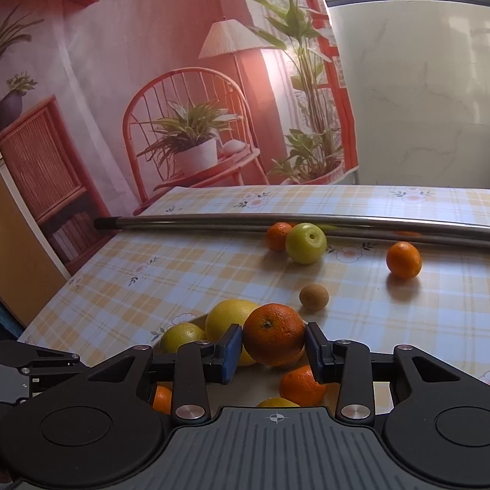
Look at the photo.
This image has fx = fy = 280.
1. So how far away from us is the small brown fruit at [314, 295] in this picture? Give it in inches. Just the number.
10.4
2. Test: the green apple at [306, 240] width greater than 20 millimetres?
yes
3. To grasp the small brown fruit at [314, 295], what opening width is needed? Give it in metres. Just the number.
0.028
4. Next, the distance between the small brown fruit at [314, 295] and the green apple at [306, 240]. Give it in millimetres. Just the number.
69
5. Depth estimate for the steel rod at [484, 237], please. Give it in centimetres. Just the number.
25.3
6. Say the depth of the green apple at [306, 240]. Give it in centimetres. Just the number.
30.6
